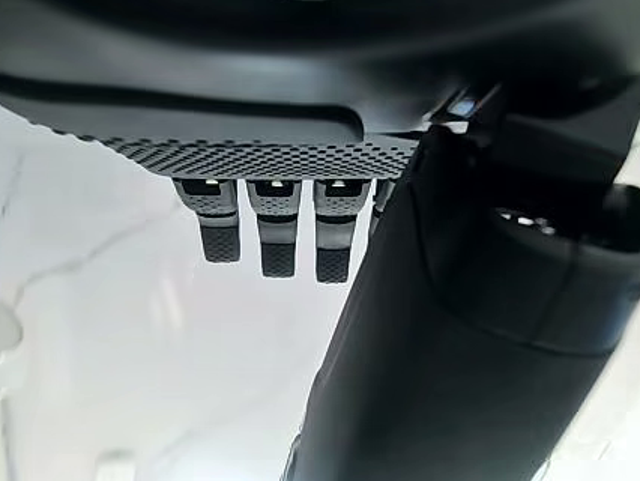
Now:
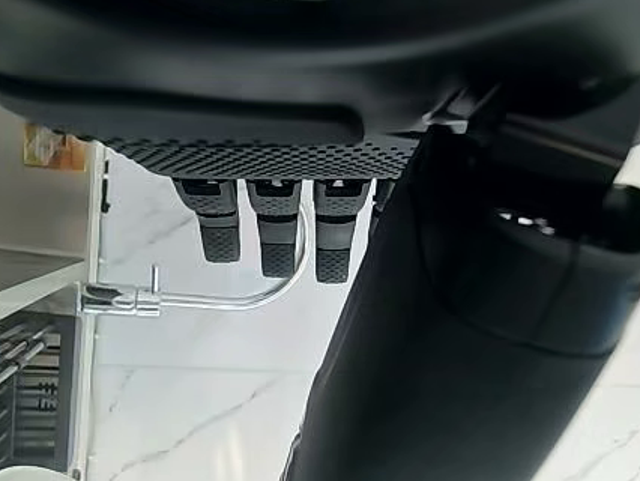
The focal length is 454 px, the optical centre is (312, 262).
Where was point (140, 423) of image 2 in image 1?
[47, 228]
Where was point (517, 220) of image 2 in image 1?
on the gripper
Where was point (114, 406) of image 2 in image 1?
[12, 208]
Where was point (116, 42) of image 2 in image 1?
on the gripper
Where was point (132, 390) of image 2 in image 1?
[33, 190]
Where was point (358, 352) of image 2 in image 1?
on the gripper
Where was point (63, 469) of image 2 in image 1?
out of view
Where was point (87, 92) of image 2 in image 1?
on the gripper
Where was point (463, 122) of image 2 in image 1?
on the gripper
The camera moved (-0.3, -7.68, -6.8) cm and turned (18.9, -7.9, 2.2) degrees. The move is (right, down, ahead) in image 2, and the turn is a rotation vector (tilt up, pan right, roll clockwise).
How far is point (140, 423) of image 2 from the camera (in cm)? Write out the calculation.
Match in image 1: (47, 228)
Lens distortion: small
Corrected for the turn = (47, 228) rotated by (-18.9, 7.9, -2.2) degrees = (120, 387)
Parallax in y = 387 − 423 = -36 px
Pixels from centre = 387 − 262 = 125 px
Depth = (focal length × move down − pixels from centre × move ahead) ÷ parallax = (454 × (-7.68) − 125 × (-6.8)) ÷ (-36) = (-3486.72 − (-850)) ÷ (-36) = -2636.72 ÷ (-36) = 73.2 cm
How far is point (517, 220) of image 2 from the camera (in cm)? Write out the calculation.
Match in image 1: it moves with the camera, so can't triangulate
Depth ≈ 4.8 cm
